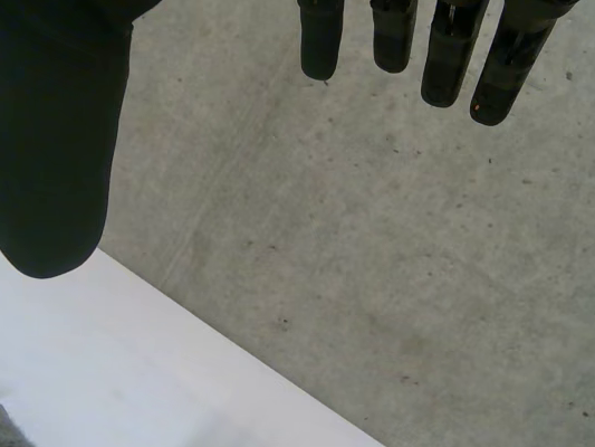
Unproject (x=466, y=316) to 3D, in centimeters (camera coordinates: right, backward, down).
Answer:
(24.6, -63.6, 13.6)

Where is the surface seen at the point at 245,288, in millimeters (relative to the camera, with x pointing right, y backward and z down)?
(-84, -709, 105)

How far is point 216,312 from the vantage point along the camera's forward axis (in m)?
0.723

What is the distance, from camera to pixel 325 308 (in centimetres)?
68.2

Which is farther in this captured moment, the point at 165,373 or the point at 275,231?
the point at 275,231

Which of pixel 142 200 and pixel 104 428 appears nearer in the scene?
pixel 104 428

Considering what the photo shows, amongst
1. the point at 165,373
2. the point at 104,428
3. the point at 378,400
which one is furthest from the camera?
the point at 378,400

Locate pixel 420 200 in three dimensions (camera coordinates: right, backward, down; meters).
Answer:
(0.180, -0.641, -0.033)

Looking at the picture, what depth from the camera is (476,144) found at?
61.9cm

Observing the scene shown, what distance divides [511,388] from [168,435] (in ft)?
1.568

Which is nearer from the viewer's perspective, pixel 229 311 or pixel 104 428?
pixel 104 428

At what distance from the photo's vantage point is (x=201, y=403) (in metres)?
0.528

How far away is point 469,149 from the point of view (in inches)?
24.46

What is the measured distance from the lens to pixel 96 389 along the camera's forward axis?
457mm

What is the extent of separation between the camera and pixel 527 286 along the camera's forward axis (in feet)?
2.019

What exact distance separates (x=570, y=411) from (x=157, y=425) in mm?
559

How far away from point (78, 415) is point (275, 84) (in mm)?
504

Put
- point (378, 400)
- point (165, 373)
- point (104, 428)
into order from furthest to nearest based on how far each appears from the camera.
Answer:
point (378, 400), point (165, 373), point (104, 428)

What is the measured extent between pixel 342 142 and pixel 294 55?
15.3 cm

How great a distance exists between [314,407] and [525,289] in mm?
354

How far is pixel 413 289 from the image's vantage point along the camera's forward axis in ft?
2.134

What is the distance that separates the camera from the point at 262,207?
694mm

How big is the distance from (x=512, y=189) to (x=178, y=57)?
551 millimetres
